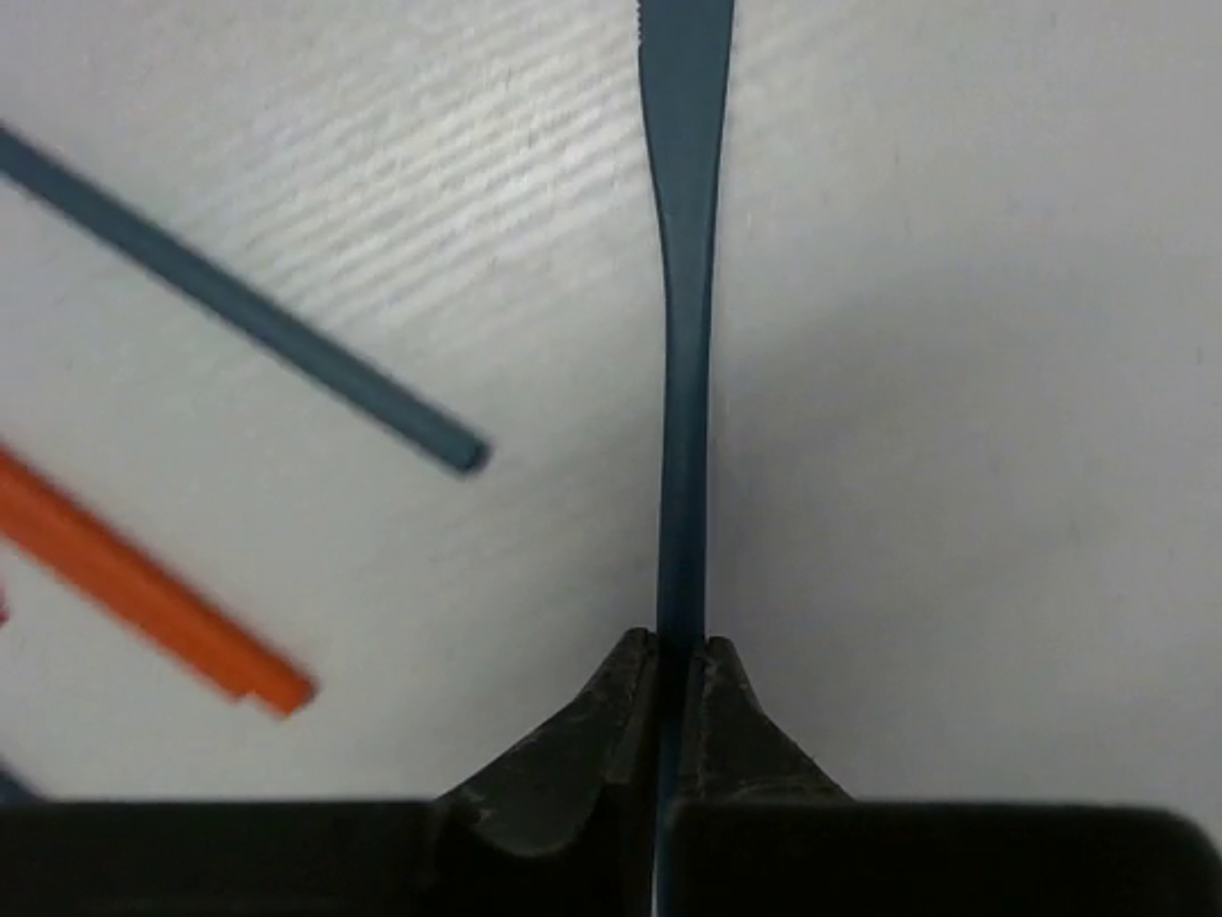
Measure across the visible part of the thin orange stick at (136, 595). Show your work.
Real size ~ 1.1 cm
Edges: (121, 617), (158, 568)
Size in the image = sqrt((158 - 121)**2 + (617 - 568)**2) = 61 px
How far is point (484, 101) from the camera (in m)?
0.14
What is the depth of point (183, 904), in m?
0.03
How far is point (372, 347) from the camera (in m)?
0.14
